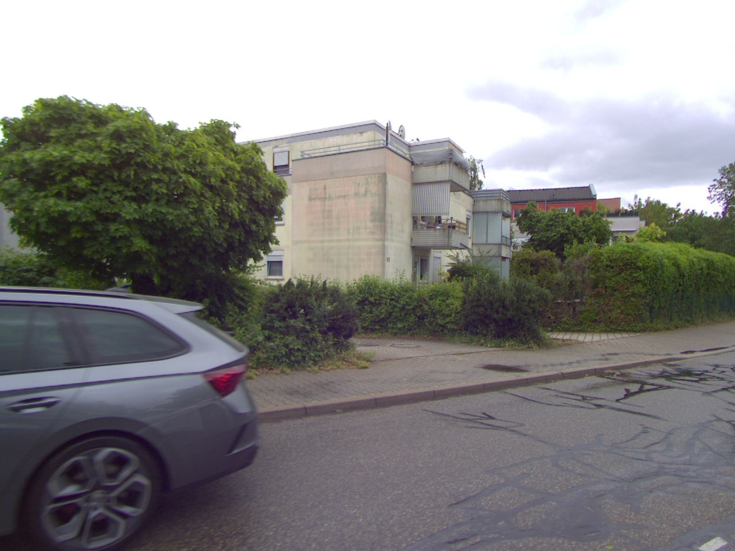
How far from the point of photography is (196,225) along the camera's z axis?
699cm

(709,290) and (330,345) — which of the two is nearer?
(330,345)

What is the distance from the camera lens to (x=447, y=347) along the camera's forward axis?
1083 centimetres

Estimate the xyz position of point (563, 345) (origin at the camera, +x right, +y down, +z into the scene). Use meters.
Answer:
(4.87, 1.68, 11.95)

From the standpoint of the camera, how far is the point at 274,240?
30.2ft

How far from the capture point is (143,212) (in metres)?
6.42

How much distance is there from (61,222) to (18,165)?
1.02 meters

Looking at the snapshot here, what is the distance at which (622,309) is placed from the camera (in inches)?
631

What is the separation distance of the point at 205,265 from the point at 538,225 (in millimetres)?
29325

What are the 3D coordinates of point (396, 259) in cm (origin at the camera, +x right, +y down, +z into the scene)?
(124, -67, 2076)

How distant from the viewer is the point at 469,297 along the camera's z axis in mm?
12238

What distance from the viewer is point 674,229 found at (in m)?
50.6

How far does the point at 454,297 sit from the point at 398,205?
27.5 ft

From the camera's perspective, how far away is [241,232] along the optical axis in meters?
8.12

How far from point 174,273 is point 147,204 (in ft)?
4.24

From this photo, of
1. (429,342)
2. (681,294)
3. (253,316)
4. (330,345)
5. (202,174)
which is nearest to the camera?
(253,316)

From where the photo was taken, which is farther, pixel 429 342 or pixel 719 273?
pixel 719 273

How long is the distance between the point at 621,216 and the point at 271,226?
42.7 meters

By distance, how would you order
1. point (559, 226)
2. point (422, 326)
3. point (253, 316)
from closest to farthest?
point (253, 316), point (422, 326), point (559, 226)

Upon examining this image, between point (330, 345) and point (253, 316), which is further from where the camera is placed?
point (330, 345)

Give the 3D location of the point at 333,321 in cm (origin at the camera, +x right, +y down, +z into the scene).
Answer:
(-64, 82, 874)

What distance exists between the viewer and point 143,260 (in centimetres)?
677

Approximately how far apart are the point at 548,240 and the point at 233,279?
2744cm
